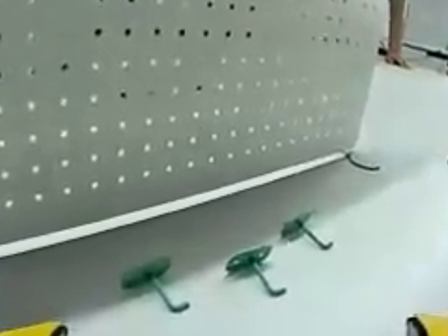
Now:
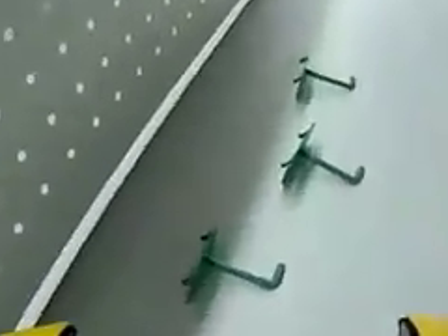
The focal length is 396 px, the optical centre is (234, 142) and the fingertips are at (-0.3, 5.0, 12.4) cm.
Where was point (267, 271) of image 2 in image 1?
[176, 302]
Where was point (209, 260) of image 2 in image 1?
[151, 277]
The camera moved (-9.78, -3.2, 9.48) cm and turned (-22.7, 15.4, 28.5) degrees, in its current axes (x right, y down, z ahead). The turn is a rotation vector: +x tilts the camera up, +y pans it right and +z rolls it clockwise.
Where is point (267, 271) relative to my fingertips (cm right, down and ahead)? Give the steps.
Same point in image 1: (176, 302)
Lens distortion: large, but it mostly cancels out here
With the camera's turn undone = (176, 302) rotated by (22.7, -15.4, -28.5) degrees = (119, 180)
Shift in x = 119 − 267 = -148 px
Pixels from centre = 119 − 234 = -115 px
Depth = (focal length × move right − pixels from centre × move ahead) ÷ shift = (396 × (-9.78) − (-115) × 9.48) ÷ (-148) = (-3872.88 − (-1090.2)) ÷ (-148) = -2782.68 ÷ (-148) = 18.8 cm
Right of the camera ≈ 1.7 cm
Down from the camera ≈ 6.4 cm
From the fingertips = (right, down, depth) − fingertips = (1.7, 6.4, 18.8) − (-0.3, 5.0, 12.4) = (2.0, 1.4, 6.4) cm
Would the fingertips close on that exact spot? no
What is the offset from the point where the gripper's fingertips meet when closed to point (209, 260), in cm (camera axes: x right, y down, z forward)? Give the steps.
Same point in image 1: (151, 277)
Lens distortion: large, but it mostly cancels out here
With the camera's turn undone = (151, 277) rotated by (22.7, -15.4, -28.5) degrees = (84, 174)
Shift in x = 84 − 209 = -125 px
Pixels from centre = 84 − 234 = -150 px
Depth = (focal length × move right − pixels from centre × move ahead) ÷ shift = (396 × (-9.78) − (-150) × 9.48) ÷ (-125) = (-3872.88 − (-1422)) ÷ (-125) = -2450.88 ÷ (-125) = 19.6 cm
Right of the camera ≈ -1.3 cm
Down from the camera ≈ 6.0 cm
From the fingertips = (right, down, depth) − fingertips = (-1.3, 6.0, 19.6) − (-0.3, 5.0, 12.4) = (-1.0, 1.0, 7.2) cm
Would the fingertips close on that exact spot? no
